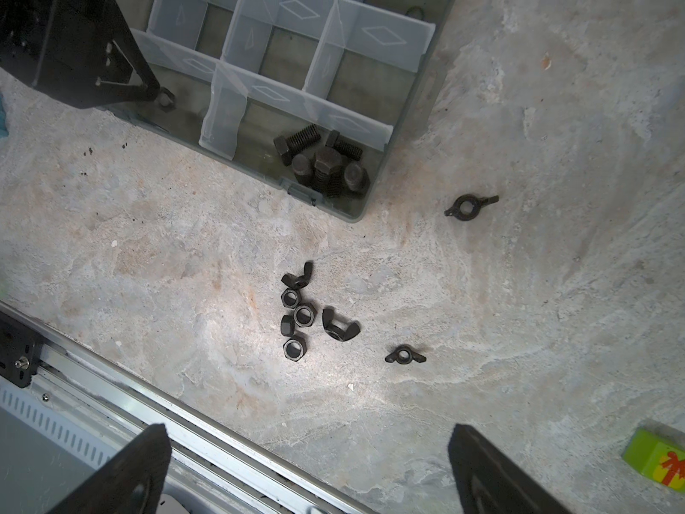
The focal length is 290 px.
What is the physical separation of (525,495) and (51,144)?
506 millimetres

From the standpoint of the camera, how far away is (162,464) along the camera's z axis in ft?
0.27

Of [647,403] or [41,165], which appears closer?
[647,403]

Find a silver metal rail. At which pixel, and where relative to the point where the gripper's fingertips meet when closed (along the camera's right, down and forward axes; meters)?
[133, 382], offset (-0.240, 0.086, 0.220)

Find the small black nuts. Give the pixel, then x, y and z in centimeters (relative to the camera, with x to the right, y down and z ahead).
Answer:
(301, 316), at (-4.3, 5.7, 28.7)

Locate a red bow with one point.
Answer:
[682,468]

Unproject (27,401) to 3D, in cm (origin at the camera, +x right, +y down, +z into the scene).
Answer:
(-42.1, 17.9, 32.7)

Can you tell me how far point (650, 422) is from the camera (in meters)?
0.26

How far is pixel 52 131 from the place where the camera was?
32.0 cm

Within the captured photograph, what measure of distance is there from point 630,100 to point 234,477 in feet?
1.60

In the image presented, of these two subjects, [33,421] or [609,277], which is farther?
[33,421]

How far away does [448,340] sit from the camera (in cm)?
27.5

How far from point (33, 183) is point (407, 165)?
17.78 inches

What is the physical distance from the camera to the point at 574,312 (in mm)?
263

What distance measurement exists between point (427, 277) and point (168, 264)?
0.910 feet

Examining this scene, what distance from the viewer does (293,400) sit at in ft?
0.96

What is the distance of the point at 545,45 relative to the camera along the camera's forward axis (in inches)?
10.34

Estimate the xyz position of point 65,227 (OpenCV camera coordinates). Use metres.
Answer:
(-0.344, -0.035, 0.321)

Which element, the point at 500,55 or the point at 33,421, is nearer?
the point at 500,55

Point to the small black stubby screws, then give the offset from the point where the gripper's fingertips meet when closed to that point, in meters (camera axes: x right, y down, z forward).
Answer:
[324, 164], offset (-0.006, -0.124, 0.144)

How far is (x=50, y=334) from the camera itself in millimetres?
324
